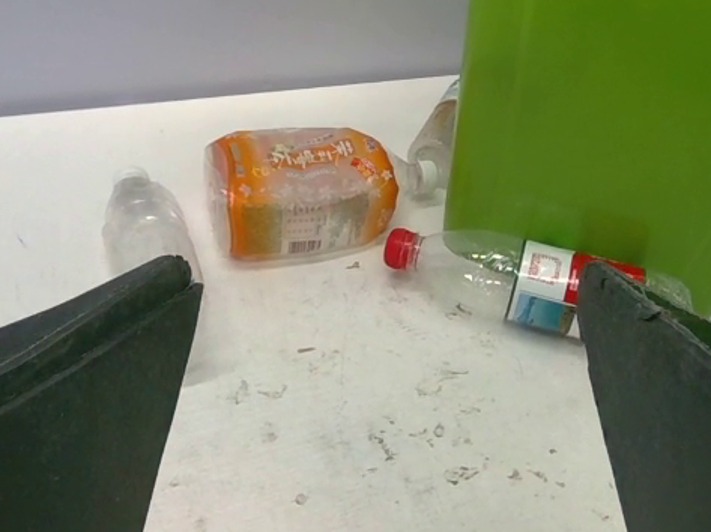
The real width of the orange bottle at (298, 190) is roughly 11.3 cm.
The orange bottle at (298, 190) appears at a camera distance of 51.4 cm.
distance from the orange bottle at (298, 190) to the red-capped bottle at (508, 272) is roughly 17.5 cm
